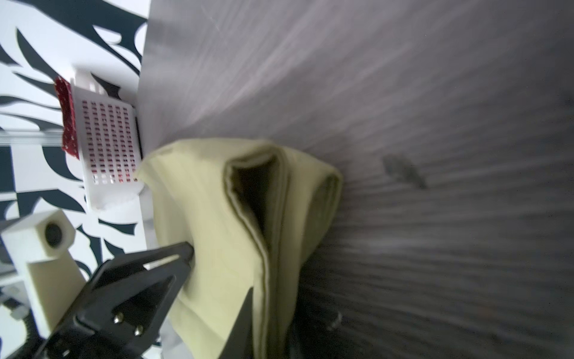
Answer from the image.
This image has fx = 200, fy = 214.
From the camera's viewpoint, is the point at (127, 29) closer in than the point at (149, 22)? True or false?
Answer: false
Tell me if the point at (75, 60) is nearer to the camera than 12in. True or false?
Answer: false
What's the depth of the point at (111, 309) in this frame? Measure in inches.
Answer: roughly 6.4in
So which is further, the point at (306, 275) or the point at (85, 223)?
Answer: the point at (85, 223)
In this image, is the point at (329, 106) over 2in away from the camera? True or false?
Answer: true
